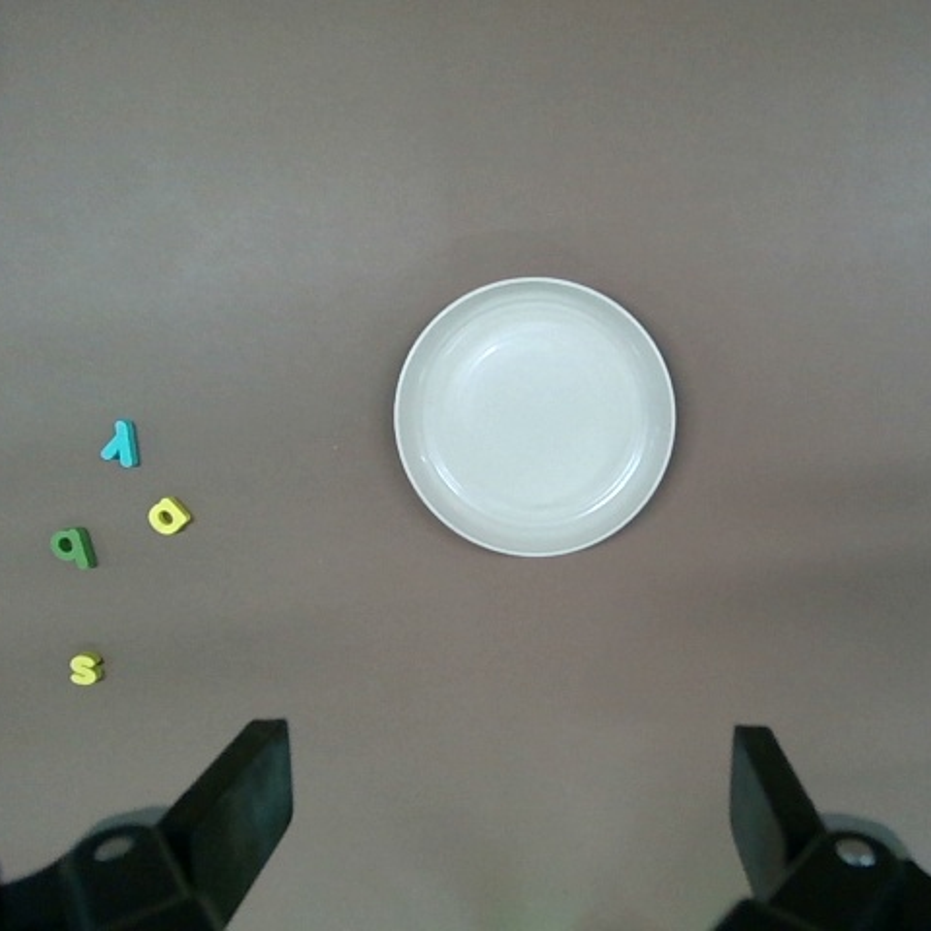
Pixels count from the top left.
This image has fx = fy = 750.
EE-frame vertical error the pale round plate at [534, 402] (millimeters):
up 63
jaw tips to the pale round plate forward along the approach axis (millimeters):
397
